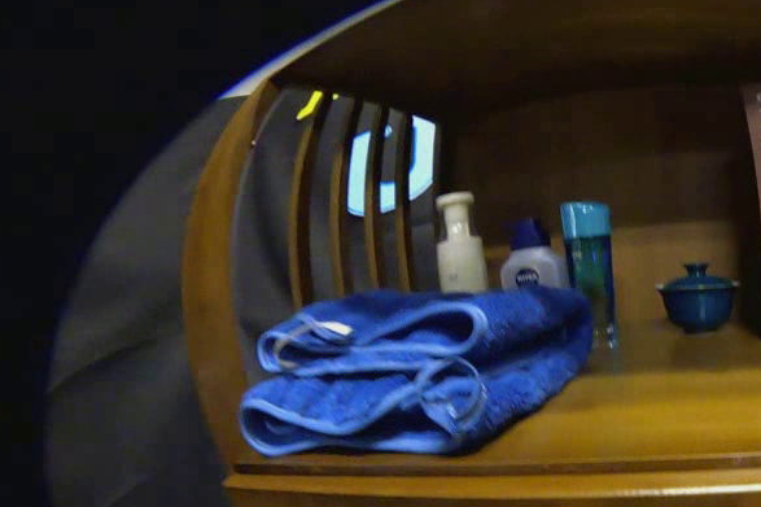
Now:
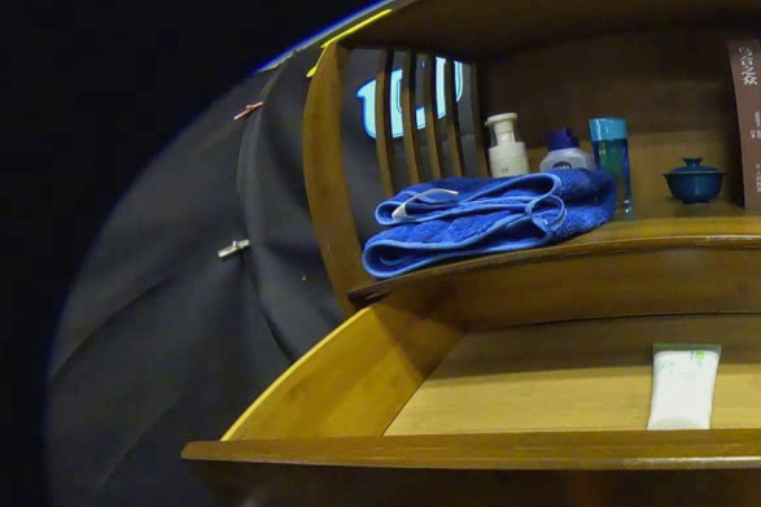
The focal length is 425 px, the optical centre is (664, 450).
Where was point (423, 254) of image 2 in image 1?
[304, 432]
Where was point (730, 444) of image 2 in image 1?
moved
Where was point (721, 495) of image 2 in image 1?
on the gripper
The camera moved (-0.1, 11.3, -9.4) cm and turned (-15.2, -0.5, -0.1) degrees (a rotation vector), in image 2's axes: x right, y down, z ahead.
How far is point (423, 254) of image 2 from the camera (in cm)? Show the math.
Same point in image 1: (304, 432)
Lens distortion: too large to triangulate
Estimated depth ≈ 24.0 cm
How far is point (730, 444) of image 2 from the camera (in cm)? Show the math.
Same point in image 1: it moved, so can't triangulate
Estimated depth ≈ 10.5 cm
